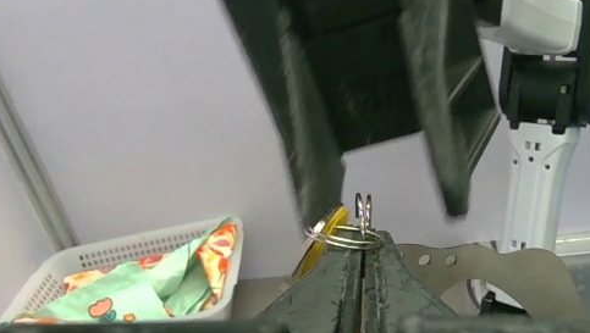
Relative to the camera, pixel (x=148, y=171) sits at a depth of 949 millimetres.
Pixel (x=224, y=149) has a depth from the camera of 901 millimetres.
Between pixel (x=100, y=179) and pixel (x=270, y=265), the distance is 332 millimetres.
